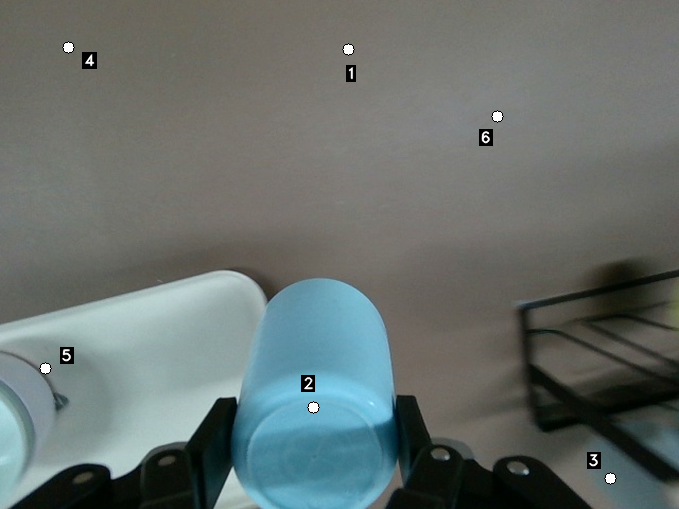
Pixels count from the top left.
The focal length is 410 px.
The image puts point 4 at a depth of three hundred nine millimetres.
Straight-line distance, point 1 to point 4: two hundred fourteen millimetres.
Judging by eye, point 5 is three hundred forty-five millimetres from the camera.
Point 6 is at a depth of three hundred fifty-three millimetres.
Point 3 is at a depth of two hundred ninety-nine millimetres.
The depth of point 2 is one hundred twenty-seven millimetres.
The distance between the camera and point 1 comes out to three hundred thirty-one millimetres.
